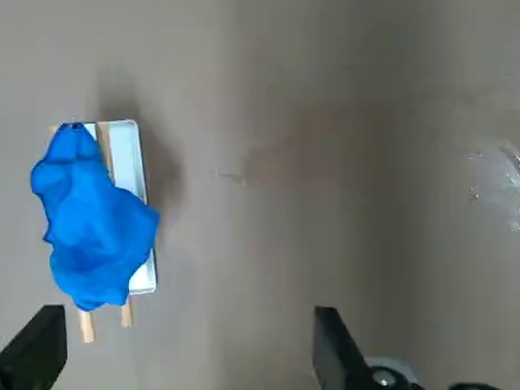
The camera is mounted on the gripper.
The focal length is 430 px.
the blue rag forward separation from the gripper tips along the approach axis = 0.27 m
required lateral move for the blue rag = left
